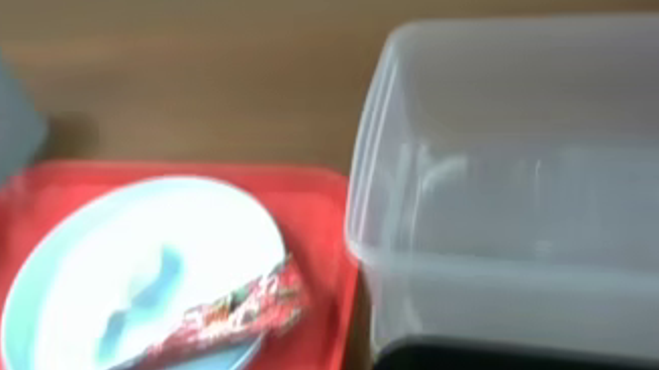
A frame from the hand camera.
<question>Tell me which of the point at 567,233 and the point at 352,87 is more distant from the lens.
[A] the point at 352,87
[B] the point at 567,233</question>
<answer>[A] the point at 352,87</answer>
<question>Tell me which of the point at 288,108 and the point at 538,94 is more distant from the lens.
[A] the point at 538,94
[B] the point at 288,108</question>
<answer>[B] the point at 288,108</answer>
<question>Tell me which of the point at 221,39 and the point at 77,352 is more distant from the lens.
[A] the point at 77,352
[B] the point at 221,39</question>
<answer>[B] the point at 221,39</answer>
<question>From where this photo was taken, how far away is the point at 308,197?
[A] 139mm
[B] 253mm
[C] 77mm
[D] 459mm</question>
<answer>[D] 459mm</answer>
